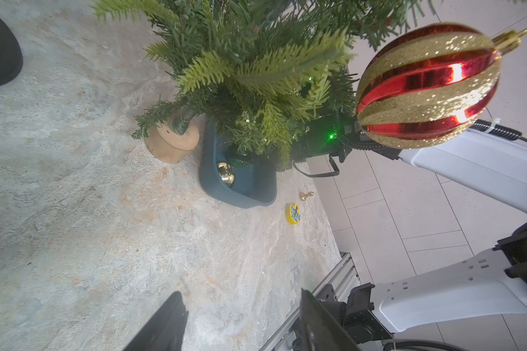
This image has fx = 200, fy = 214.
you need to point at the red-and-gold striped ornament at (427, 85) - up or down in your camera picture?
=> up
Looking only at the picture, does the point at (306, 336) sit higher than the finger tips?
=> no
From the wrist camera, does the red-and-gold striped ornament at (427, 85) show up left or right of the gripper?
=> right
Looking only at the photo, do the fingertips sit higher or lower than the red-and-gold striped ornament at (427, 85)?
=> lower
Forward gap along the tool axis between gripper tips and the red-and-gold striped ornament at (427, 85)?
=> 0.075 m
